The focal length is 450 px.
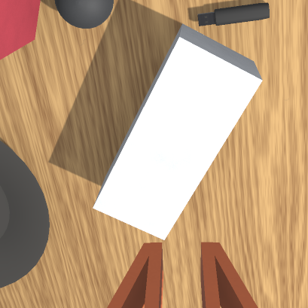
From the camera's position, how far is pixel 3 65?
0.36m

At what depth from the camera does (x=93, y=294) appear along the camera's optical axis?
44.9 centimetres

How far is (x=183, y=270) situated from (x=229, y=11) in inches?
9.49

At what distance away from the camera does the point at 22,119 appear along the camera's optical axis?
1.228 feet

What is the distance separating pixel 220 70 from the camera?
0.949 feet

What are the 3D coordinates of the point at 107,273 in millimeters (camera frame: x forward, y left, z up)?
(436, 44, -115)

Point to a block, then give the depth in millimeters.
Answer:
[177, 132], 310 millimeters

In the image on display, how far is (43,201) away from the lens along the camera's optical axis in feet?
1.28

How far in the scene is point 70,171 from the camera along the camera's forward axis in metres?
0.39

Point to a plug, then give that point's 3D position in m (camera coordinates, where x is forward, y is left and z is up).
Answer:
[235, 14], at (0.312, -0.057, 0.098)

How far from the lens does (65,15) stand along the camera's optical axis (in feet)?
0.98

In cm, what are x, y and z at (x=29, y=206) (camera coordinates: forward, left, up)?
(39.6, 10.8, -4.5)

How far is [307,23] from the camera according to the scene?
0.32m
